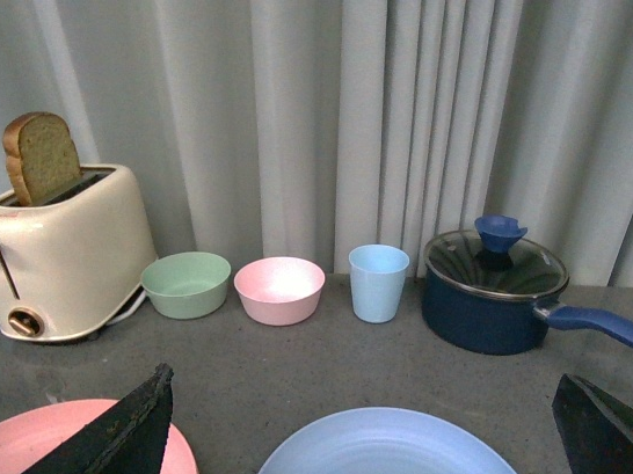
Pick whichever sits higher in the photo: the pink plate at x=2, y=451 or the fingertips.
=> The fingertips
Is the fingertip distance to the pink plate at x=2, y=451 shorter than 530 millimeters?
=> Yes
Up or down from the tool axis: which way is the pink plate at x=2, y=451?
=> Down
